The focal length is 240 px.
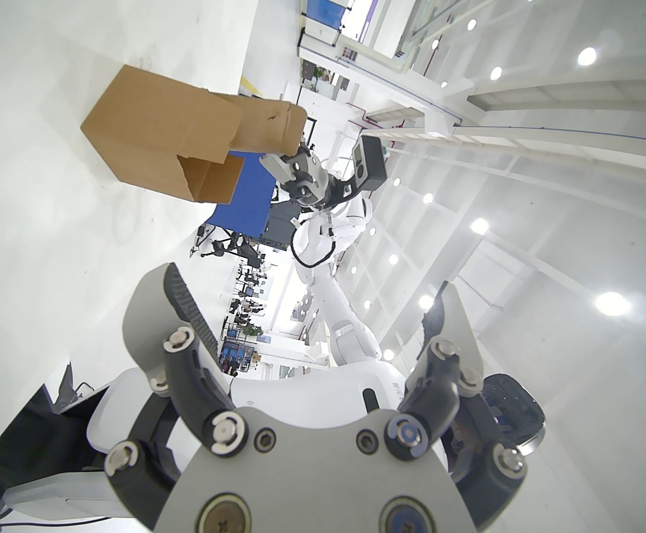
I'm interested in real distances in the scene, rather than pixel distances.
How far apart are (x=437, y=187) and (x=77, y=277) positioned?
6676 mm

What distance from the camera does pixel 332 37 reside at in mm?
4882

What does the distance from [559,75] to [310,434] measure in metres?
5.796

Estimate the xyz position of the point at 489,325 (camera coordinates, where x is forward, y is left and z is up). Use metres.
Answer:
(4.351, -3.239, -0.962)

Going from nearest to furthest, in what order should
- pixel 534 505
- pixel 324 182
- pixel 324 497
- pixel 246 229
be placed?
pixel 324 497
pixel 324 182
pixel 246 229
pixel 534 505

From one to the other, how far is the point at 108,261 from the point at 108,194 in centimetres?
7.9

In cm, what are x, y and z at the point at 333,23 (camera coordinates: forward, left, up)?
(458.5, -37.7, 504.8)

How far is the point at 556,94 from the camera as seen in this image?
11.439ft

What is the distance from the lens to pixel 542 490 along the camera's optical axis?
9.193 feet

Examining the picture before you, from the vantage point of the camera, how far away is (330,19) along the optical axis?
14.786 ft

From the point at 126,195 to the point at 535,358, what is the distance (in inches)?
199.12

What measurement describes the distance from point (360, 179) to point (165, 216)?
12.39 inches

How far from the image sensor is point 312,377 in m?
0.506

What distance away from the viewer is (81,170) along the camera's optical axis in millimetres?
195

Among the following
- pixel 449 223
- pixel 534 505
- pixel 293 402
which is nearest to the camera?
pixel 293 402

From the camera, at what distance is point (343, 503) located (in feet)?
0.166

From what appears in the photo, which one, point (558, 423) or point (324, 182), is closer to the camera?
point (324, 182)

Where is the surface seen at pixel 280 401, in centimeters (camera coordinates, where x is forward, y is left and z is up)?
(43.9, 6.2, -23.5)

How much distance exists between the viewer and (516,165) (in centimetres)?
441.9

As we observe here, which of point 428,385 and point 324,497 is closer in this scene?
point 324,497

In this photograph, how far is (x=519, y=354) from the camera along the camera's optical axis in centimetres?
374.3

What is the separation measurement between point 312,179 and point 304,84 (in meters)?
7.631

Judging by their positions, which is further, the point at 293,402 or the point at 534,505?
the point at 534,505
